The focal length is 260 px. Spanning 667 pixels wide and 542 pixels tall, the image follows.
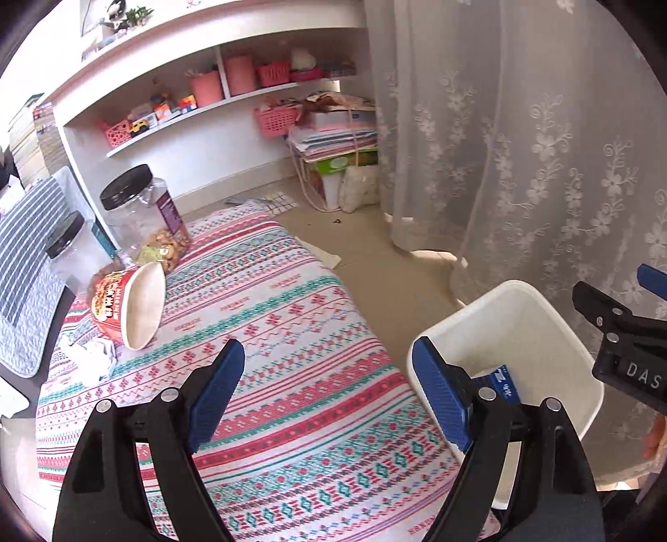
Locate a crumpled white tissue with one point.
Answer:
[93, 358]

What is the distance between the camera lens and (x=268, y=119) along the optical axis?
781mm

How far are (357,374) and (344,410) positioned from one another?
38 millimetres

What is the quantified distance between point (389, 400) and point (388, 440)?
3.7 centimetres

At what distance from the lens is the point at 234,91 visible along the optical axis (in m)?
0.667

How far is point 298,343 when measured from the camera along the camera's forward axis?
260mm

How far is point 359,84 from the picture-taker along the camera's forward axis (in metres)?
0.764

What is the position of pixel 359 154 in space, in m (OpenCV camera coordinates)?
(0.092, -0.369, 0.720)

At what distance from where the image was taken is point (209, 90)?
2.077ft

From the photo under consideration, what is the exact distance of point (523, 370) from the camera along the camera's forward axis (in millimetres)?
303

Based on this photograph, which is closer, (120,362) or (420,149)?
(120,362)

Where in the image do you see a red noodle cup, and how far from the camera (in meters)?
(124, 307), 0.228 meters

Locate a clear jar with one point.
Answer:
[144,221]

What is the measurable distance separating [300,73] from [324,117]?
0.797 ft

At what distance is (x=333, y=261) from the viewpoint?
720mm

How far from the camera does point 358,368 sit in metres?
0.235

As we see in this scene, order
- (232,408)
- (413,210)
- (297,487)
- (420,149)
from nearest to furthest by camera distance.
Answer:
(297,487) → (232,408) → (420,149) → (413,210)

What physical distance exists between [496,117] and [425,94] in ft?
0.563

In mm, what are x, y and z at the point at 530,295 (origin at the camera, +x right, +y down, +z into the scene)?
(270, 26, 266)

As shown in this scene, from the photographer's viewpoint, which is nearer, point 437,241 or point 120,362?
point 120,362

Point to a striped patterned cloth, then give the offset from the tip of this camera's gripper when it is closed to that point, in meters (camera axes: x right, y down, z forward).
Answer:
(291, 376), offset (-0.037, 0.063, 0.106)
